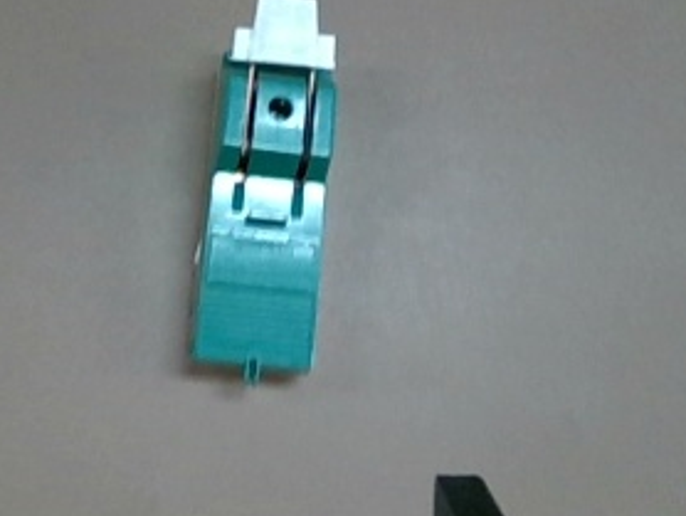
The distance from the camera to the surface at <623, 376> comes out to 15.7 in.
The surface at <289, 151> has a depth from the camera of 13.1 in.
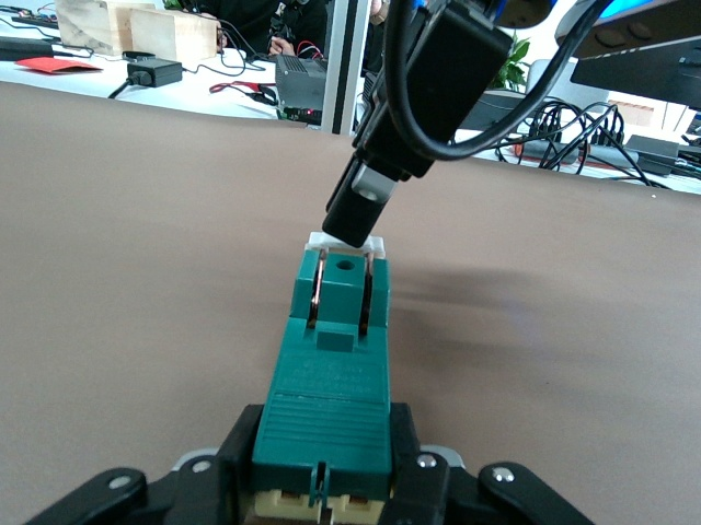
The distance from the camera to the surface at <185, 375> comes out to 7.1 in.
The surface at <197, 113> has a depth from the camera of 21.6 in.
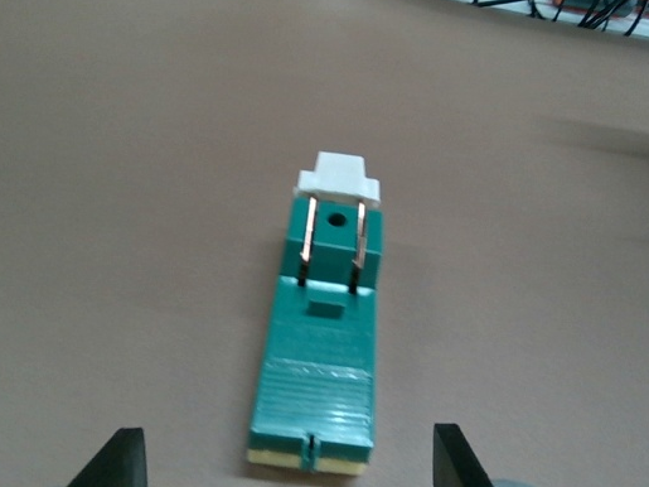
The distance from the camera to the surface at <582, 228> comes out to 11.9 in.
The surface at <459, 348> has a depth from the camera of 9.0 in.
